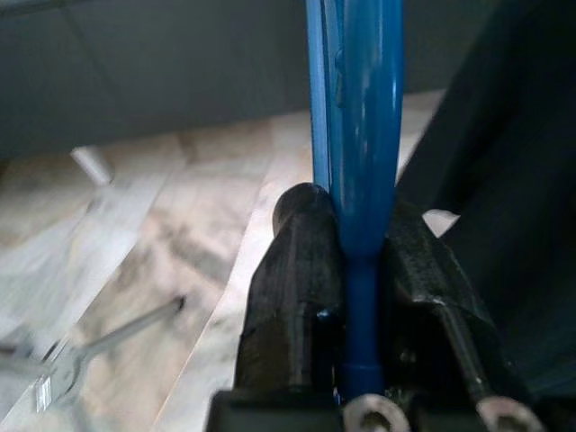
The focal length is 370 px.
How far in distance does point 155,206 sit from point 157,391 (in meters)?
0.514

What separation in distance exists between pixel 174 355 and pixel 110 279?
289mm

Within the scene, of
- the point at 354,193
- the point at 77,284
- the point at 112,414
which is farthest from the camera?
the point at 77,284

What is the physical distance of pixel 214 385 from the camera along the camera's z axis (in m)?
0.736

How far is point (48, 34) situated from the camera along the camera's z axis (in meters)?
0.780

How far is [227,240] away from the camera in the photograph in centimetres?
95.4

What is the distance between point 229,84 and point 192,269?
0.461 m

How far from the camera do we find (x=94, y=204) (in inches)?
43.40

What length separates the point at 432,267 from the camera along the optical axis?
60 mm

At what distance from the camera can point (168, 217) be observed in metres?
1.029

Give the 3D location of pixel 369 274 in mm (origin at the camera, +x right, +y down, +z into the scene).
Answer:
(15, 12, 66)

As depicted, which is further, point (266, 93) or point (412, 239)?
point (266, 93)

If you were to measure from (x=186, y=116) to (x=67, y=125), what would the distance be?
0.313 meters

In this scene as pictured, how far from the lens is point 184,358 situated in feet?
2.538

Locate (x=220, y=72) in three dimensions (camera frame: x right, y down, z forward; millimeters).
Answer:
(-160, -322, 840)

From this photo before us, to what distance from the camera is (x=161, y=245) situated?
0.971 meters

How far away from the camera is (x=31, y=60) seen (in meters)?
0.810

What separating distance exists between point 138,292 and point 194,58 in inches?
22.46

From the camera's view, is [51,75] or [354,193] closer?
[354,193]

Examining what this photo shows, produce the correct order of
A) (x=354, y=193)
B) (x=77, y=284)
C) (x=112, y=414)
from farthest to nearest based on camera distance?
(x=77, y=284) → (x=112, y=414) → (x=354, y=193)

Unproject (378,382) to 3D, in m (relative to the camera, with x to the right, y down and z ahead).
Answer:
(0.016, 0.031, 0.066)

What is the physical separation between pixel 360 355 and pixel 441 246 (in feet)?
0.081

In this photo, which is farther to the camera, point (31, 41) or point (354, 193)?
point (31, 41)
